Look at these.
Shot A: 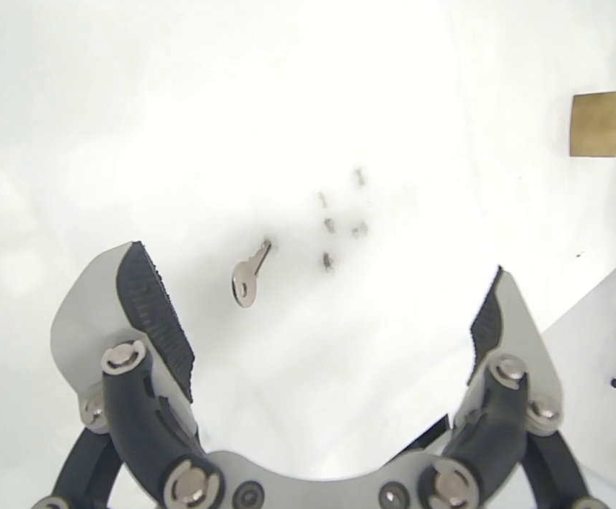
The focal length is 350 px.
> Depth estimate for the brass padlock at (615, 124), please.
21.2cm.
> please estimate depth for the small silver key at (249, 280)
16.3cm.
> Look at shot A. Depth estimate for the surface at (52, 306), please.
13.4cm.
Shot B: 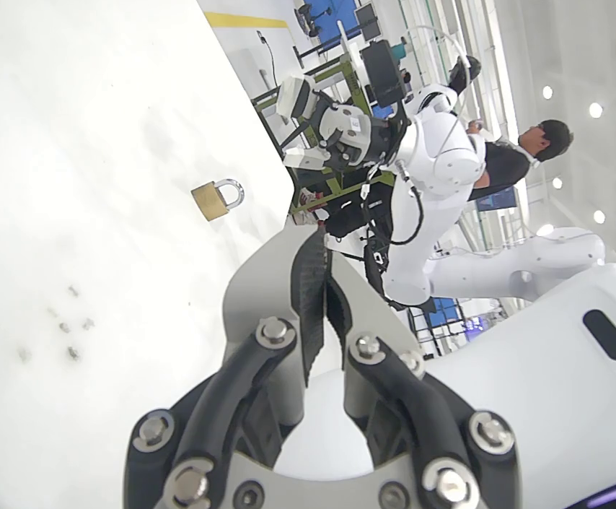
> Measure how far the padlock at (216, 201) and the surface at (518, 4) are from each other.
596.4cm.
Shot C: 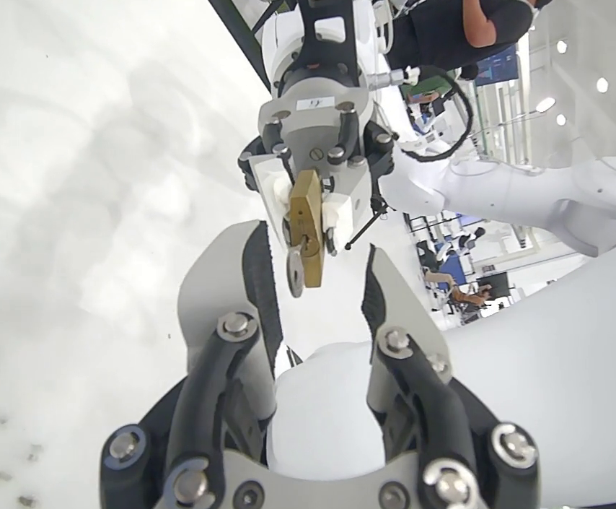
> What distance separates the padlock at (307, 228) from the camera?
14.6cm.
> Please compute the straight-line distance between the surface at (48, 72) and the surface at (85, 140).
5.5cm.
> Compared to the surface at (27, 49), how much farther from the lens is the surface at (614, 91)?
439.8cm.
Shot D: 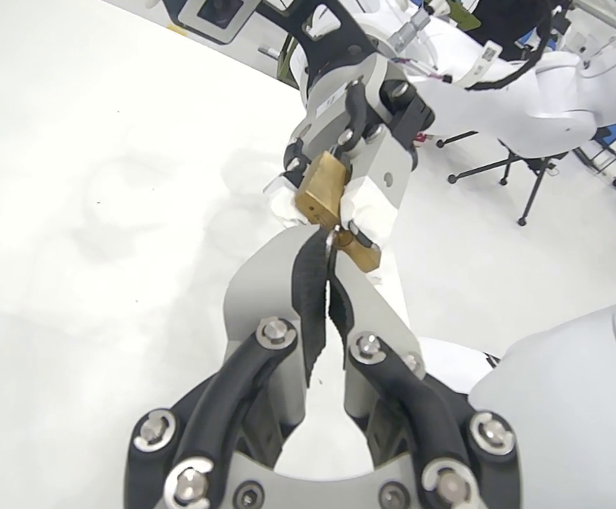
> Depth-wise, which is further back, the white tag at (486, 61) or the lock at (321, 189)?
The white tag.
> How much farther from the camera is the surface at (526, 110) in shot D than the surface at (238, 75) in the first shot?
24.4cm.
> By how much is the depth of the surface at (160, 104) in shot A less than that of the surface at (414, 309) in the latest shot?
125.0cm.
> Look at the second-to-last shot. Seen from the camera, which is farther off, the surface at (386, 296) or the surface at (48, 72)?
The surface at (48, 72).
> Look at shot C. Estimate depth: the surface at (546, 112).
520.8cm.
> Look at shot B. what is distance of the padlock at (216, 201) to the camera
44.4cm.
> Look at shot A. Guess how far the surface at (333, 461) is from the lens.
22.0cm.
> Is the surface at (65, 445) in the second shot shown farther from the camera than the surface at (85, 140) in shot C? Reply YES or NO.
NO.
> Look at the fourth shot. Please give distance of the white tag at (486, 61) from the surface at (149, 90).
39.2cm.
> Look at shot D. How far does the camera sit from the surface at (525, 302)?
182.5cm.
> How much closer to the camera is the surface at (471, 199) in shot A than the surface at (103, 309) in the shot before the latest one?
3.7cm.
